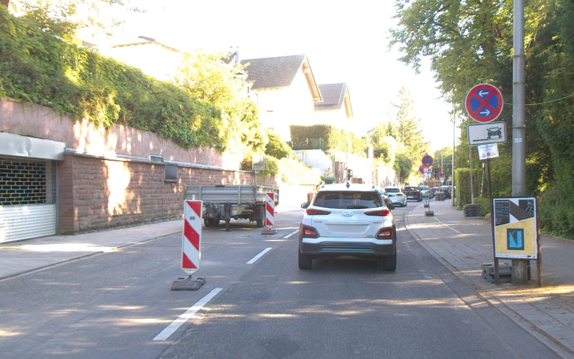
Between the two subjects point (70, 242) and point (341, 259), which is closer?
point (341, 259)

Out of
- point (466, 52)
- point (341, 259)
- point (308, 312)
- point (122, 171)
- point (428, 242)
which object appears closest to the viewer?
point (308, 312)

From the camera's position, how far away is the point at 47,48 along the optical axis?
18.2 meters

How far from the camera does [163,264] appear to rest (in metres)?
11.7

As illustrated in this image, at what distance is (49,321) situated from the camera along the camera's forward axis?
22.1 ft

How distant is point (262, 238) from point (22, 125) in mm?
7154

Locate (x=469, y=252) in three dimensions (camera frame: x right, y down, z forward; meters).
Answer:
(4.03, 1.53, 13.09)

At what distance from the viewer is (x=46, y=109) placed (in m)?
17.7

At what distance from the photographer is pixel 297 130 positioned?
207 ft

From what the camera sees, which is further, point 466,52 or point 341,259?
point 466,52

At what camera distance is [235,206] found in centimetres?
2051

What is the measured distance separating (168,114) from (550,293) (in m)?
21.6

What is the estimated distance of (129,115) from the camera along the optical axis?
922 inches

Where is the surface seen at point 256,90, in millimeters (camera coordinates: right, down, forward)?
(-3301, -9089, 64906)

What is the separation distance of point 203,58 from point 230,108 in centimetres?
363

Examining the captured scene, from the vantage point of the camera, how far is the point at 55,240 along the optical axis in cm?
1655

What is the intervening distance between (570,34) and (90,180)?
14.2m

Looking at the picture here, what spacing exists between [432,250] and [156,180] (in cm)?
1381

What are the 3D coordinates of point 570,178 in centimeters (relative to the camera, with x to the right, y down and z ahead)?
(750, -1, 1562)

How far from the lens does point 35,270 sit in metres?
11.1

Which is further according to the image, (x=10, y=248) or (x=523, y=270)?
(x=10, y=248)

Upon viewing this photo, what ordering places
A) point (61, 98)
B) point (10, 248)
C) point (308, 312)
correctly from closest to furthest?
point (308, 312) → point (10, 248) → point (61, 98)

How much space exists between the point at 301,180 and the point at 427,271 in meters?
39.7
